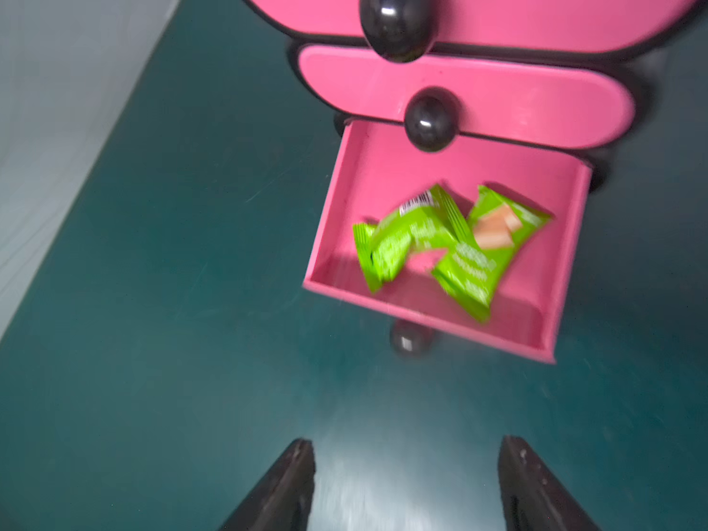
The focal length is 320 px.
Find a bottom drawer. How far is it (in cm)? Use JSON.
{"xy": [382, 171], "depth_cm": 26.1}
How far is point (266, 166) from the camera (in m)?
0.33
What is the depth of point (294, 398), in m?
0.27
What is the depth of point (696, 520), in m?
0.19
